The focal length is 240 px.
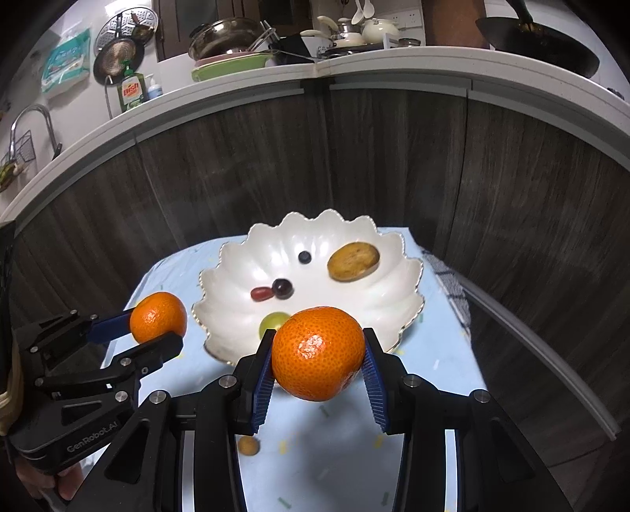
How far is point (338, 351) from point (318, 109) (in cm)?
60.9

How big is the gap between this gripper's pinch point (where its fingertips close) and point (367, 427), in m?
0.152

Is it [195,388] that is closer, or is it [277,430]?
[277,430]

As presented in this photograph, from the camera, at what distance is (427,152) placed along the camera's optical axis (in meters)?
0.346

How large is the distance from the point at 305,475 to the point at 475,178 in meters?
0.435

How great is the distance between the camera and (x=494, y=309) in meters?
0.353

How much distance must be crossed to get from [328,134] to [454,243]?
411 mm

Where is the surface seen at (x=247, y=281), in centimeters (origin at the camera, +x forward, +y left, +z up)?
(36.2, 11.0, -1.5)

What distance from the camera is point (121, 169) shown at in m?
0.345

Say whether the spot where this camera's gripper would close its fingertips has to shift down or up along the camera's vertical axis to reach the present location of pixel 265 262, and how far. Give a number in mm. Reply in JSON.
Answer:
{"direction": "up", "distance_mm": 50}

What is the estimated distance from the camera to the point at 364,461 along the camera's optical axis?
0.179 meters

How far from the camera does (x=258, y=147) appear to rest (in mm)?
497

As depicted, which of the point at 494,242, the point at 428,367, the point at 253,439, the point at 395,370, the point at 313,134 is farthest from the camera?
the point at 313,134

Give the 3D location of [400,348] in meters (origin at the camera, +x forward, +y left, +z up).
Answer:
(0.269, -0.098, -0.093)

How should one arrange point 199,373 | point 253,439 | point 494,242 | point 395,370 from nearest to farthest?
point 395,370 < point 253,439 < point 199,373 < point 494,242

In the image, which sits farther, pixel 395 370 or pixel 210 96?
pixel 210 96

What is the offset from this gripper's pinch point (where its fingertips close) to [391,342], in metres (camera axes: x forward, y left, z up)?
(0.088, -0.068, -0.031)

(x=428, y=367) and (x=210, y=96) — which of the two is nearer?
(x=428, y=367)

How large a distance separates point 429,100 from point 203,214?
0.521 meters

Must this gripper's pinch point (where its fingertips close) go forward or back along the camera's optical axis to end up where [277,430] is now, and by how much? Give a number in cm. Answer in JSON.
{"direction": "forward", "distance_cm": 8.4}

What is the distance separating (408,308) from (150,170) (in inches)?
21.15

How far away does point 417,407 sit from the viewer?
0.060 meters

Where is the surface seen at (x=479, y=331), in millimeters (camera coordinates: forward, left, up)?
(402, -323, -122)

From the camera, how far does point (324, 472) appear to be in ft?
0.575

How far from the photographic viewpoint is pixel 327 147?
1.931ft

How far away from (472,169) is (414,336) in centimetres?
25.8

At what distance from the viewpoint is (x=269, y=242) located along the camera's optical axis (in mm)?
388
